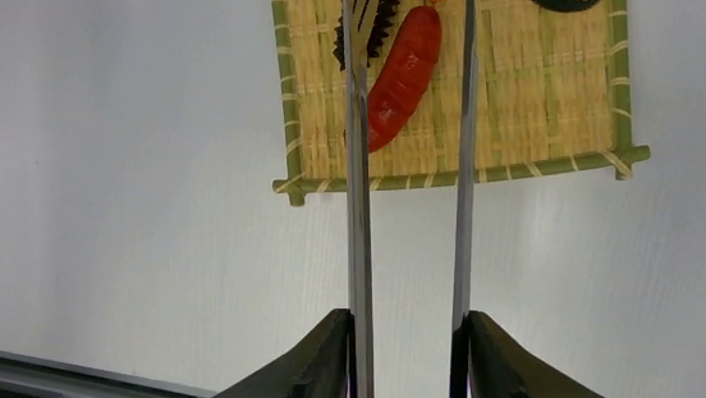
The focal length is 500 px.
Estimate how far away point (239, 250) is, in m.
0.352
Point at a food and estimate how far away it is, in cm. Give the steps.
Position in the image: (402, 82)
Endpoints: (381, 70), (425, 91)
Size in pixels = sqrt((425 - 381)**2 + (91 - 70)**2) = 49 px
Physical size ~ 2.8 cm
Depth = focal length * physical size / size in pixels = 500 * 2.8 / 49 = 28.6 cm
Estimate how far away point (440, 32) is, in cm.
29.2
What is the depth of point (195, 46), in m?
0.333
